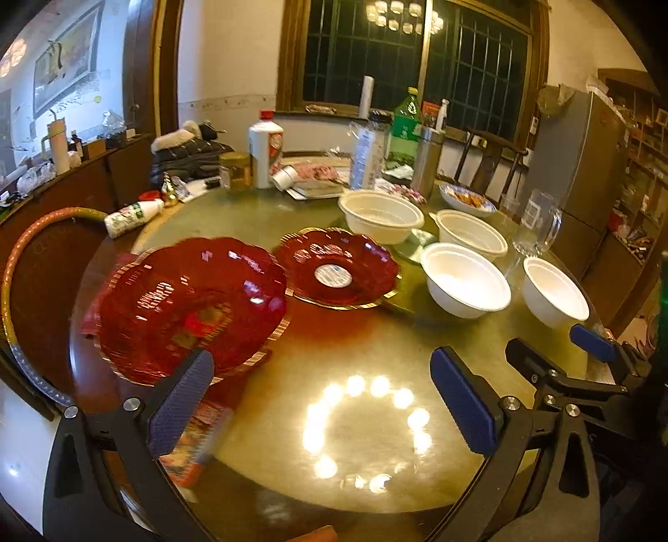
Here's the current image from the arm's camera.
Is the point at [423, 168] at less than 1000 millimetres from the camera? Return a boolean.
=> true
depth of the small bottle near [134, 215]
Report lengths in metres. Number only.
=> 0.433
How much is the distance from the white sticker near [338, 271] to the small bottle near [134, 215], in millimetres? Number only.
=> 448
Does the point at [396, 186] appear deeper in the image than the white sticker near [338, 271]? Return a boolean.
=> true
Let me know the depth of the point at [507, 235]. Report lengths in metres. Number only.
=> 0.584
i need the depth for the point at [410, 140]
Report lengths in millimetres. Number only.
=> 739
